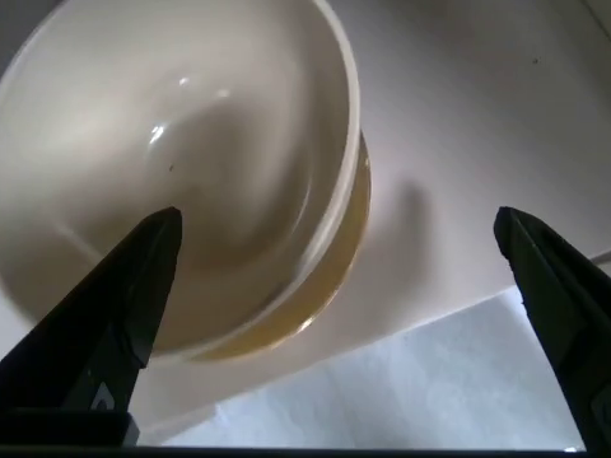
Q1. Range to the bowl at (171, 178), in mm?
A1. 180

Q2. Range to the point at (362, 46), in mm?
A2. 207

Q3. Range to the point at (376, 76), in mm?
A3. 202

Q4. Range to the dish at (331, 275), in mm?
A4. 179

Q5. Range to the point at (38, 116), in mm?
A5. 157

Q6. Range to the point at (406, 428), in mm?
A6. 534

